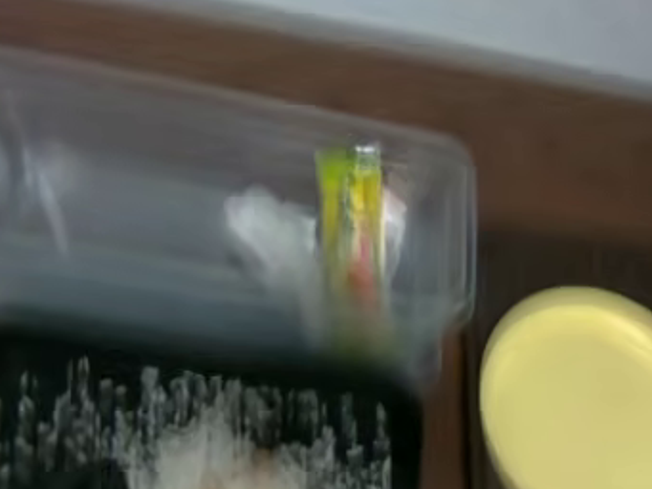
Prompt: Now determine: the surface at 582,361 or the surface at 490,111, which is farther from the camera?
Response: surface at 490,111

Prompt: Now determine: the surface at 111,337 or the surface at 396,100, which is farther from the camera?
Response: surface at 396,100

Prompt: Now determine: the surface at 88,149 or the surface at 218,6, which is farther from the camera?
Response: surface at 218,6

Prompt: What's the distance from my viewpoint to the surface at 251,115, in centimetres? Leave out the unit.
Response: 41.8

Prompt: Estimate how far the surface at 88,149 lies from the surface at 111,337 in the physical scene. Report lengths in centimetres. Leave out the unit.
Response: 14.0

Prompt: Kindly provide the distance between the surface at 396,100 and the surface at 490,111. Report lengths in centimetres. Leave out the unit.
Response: 9.2

